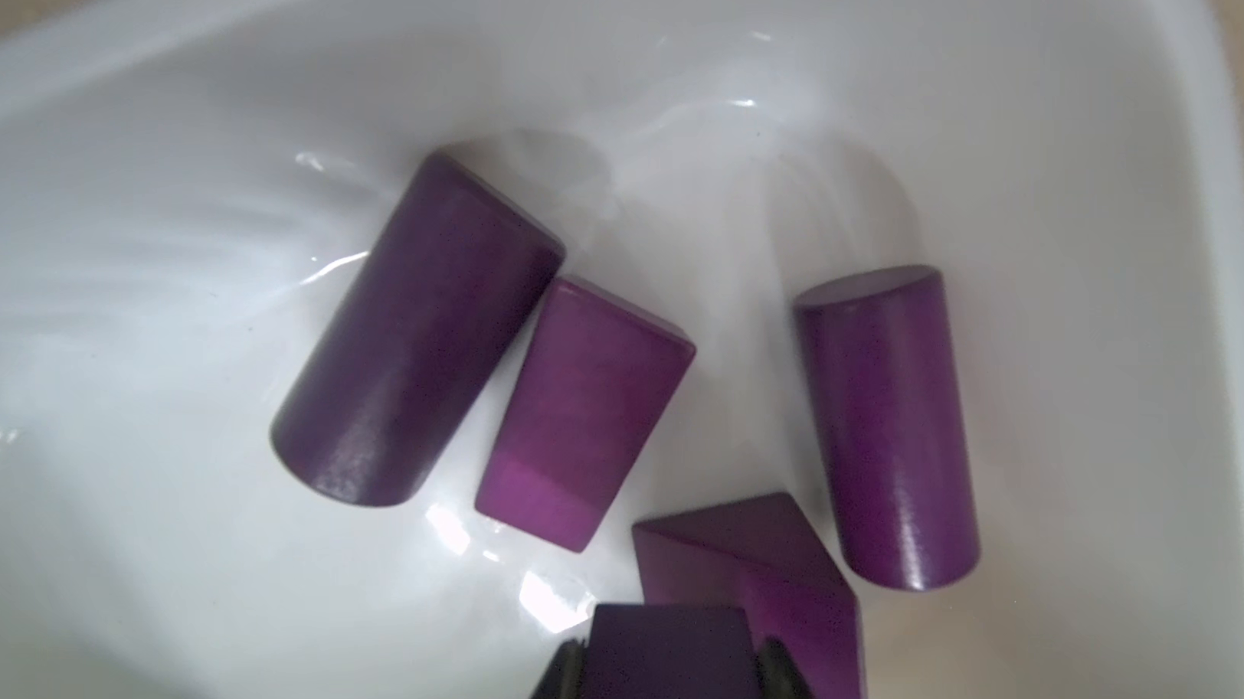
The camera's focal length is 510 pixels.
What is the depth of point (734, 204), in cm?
11.7
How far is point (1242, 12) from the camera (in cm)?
12.1
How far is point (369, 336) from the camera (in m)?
0.088
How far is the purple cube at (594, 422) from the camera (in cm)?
10.1
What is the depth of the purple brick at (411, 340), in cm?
8.7
